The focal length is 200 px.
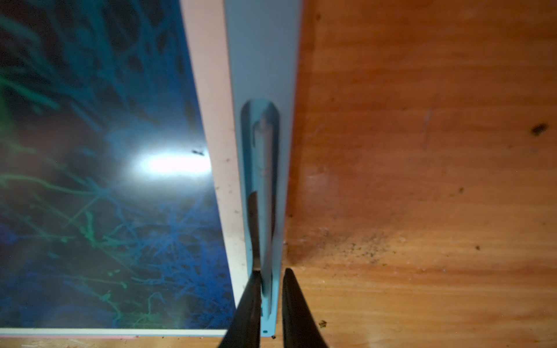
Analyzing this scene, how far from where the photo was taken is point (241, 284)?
0.339 ft

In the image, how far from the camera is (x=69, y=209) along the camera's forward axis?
0.244ft

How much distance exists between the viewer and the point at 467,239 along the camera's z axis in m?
0.088

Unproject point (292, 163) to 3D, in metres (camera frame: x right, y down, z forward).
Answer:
(0.007, -0.002, 0.066)

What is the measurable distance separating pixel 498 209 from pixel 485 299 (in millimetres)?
79

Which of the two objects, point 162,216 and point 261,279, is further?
point 261,279

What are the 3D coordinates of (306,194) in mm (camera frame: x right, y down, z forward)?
(13, 8, 73)

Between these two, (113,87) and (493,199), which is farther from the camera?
(493,199)

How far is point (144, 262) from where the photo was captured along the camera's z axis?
0.093 m

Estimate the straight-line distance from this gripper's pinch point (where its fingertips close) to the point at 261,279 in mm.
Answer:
7

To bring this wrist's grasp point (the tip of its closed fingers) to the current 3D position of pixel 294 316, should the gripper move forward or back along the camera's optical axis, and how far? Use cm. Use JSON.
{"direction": "back", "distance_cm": 2.9}

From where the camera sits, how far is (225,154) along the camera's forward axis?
0.063 meters

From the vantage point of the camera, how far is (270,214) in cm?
7.7

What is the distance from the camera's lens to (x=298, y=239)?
0.086m

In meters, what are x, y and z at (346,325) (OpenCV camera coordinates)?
(0.051, 0.100, 0.135)

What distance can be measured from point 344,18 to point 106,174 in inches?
3.25

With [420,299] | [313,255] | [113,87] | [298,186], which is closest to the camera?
[113,87]

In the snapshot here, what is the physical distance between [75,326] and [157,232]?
12.6cm

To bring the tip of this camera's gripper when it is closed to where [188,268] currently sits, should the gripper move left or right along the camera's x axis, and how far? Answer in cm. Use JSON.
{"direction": "left", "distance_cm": 4.2}

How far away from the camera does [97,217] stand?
7.7cm

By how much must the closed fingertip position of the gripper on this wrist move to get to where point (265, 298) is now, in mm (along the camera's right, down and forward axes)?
(-5, 14, 11)

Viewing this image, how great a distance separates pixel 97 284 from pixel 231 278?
0.073 metres

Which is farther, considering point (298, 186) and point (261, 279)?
point (261, 279)

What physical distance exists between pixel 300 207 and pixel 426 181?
0.045 m

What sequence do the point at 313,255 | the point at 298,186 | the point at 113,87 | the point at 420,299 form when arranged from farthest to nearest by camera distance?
the point at 420,299
the point at 313,255
the point at 298,186
the point at 113,87

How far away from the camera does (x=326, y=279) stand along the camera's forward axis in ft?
0.342

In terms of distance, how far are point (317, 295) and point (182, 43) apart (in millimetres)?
126
